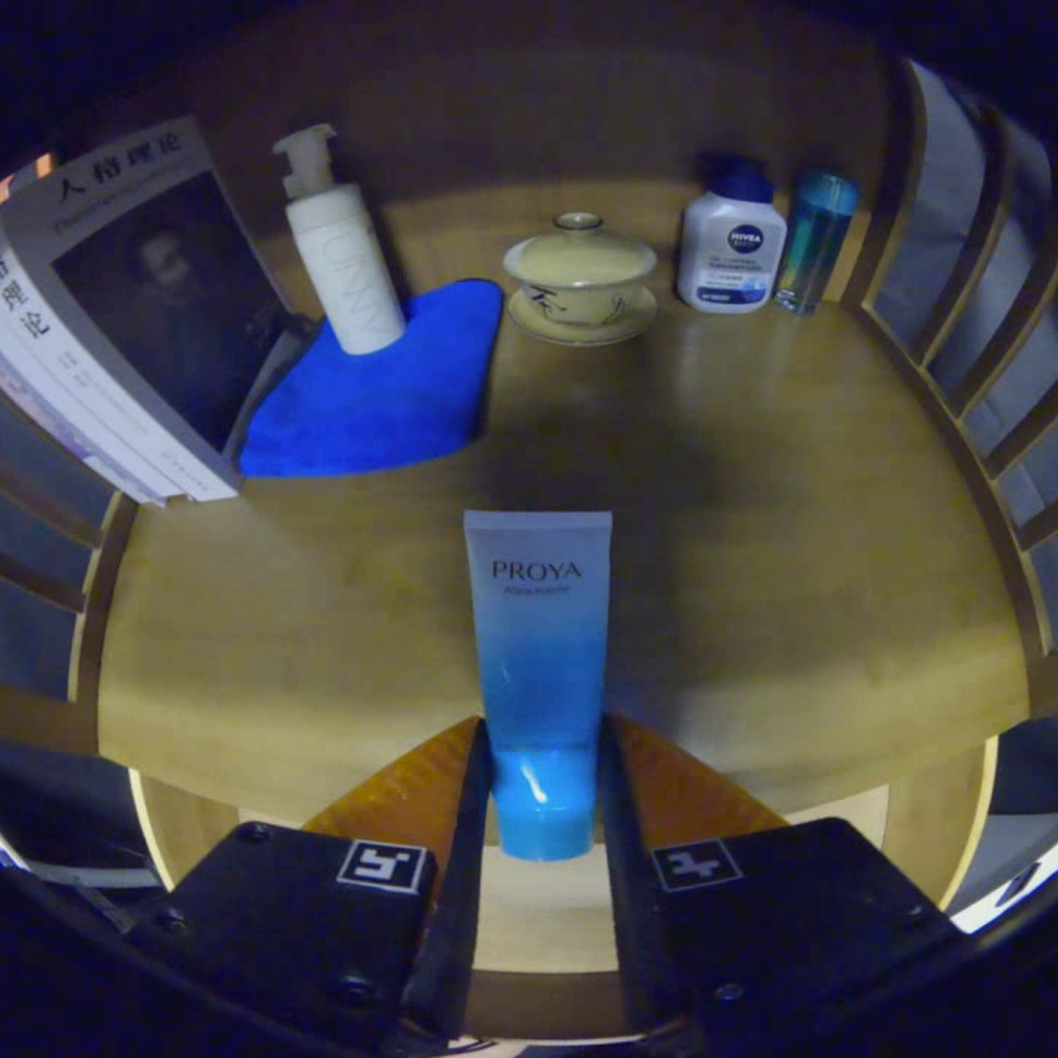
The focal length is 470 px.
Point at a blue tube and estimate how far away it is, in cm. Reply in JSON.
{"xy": [538, 661], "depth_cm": 11.7}
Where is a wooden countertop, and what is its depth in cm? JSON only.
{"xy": [801, 515], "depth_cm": 19.4}
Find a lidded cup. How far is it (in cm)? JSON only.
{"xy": [578, 279], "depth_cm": 19.8}
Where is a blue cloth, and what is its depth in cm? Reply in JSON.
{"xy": [382, 398], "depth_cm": 22.3}
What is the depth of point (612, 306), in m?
0.219
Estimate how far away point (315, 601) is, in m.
0.189
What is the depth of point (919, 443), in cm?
20.9
